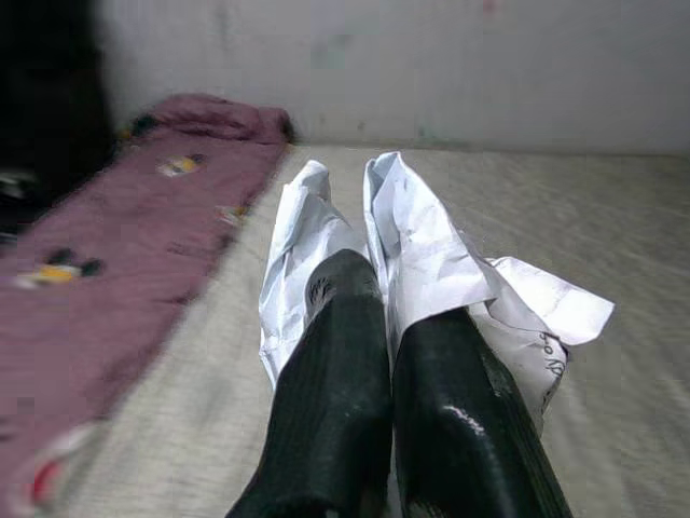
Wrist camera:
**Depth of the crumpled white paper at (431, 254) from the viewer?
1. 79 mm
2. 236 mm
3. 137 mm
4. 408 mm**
1

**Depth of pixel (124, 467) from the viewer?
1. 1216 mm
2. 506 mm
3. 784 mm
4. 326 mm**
2

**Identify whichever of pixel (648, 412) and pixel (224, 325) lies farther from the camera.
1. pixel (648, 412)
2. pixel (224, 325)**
2

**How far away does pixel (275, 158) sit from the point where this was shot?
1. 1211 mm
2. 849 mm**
1

